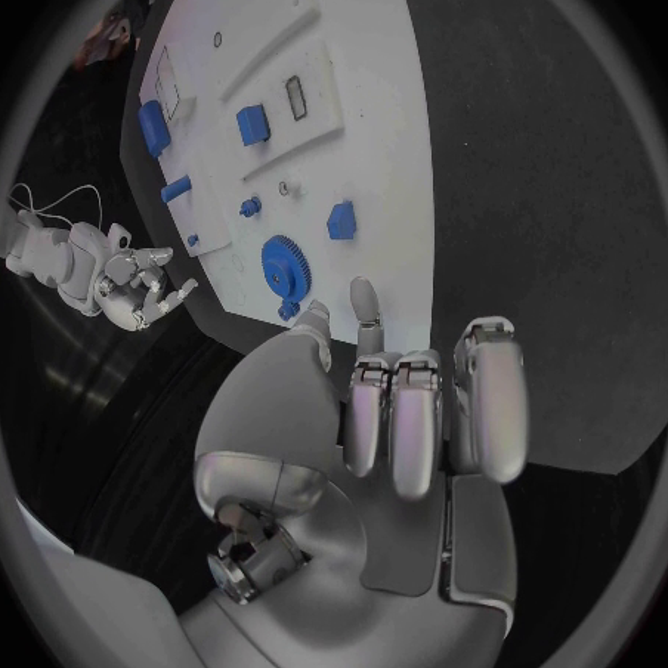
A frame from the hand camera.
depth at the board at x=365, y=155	10.7 centimeters
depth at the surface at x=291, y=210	16.2 centimeters
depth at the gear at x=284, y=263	18.4 centimeters
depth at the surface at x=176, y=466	91.2 centimeters
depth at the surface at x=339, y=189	13.0 centimeters
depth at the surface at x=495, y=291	11.3 centimeters
